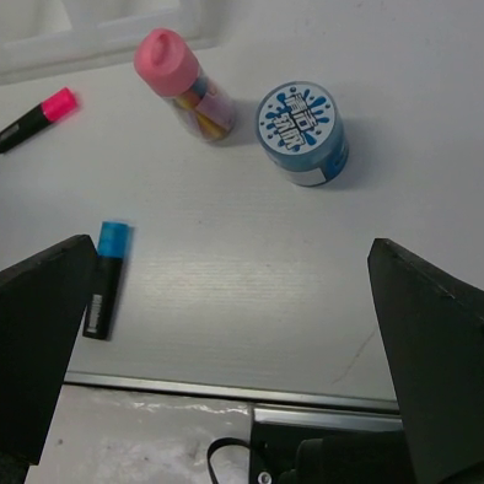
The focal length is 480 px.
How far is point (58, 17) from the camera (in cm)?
56.8
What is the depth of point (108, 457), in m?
0.39
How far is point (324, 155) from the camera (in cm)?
35.9
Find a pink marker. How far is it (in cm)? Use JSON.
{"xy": [63, 102], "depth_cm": 50.9}
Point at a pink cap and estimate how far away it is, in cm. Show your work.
Location: (165, 60)
Edges: (144, 40), (190, 87)
Size in pixels = sqrt((190 - 144)^2 + (87 - 40)^2) = 66 px
Physical size: about 4.7 cm
Depth = focal length * physical size / size in pixels = 480 * 4.7 / 66 = 34.2 cm
